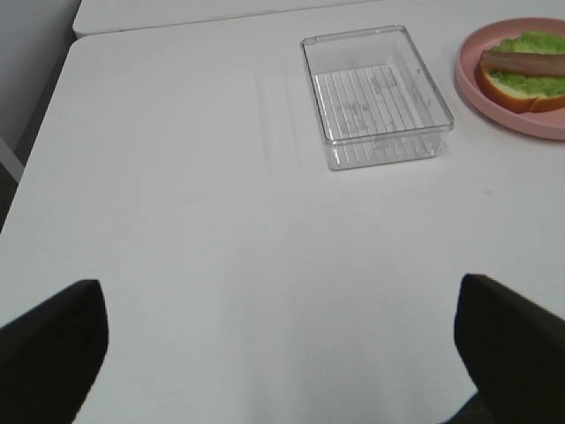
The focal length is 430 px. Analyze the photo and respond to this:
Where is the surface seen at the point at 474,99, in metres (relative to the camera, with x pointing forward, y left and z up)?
(0.512, -0.226, 0.109)

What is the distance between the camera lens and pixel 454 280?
0.39 metres

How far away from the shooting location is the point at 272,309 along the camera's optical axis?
0.38m

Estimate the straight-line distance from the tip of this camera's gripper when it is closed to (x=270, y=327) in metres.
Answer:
0.27

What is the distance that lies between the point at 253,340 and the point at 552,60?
0.45 m

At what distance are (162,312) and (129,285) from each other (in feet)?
0.15

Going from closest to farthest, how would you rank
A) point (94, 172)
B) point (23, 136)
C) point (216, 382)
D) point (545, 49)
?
point (216, 382) < point (94, 172) < point (545, 49) < point (23, 136)

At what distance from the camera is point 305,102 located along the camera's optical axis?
0.55m

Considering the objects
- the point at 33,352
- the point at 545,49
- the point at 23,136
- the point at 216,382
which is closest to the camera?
the point at 33,352

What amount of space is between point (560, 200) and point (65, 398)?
1.527 ft

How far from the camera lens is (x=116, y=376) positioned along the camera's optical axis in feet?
1.17

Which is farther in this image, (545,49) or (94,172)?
(545,49)

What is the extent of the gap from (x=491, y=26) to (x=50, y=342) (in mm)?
632

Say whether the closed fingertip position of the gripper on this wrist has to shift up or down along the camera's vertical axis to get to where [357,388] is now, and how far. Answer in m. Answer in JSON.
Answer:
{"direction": "down", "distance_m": 0.118}

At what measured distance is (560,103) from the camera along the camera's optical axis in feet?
1.64

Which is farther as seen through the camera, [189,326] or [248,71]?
[248,71]

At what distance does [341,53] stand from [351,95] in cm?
6.3

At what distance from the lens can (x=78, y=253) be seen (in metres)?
0.44

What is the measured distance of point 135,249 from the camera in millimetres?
433

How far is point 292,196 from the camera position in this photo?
1.512 ft

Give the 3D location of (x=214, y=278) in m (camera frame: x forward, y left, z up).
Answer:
(0.406, 0.061, -0.080)

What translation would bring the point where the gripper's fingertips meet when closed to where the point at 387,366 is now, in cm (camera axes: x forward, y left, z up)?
(22.4, -8.4, -10.4)

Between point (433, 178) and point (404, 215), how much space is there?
0.06m

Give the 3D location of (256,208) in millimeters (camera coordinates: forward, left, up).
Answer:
(453, 26, -17)

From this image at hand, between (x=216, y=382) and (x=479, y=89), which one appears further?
(x=479, y=89)

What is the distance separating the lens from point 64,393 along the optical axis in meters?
0.10

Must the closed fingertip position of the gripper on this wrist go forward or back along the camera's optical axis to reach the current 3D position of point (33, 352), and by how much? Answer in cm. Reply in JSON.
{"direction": "back", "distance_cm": 3.4}
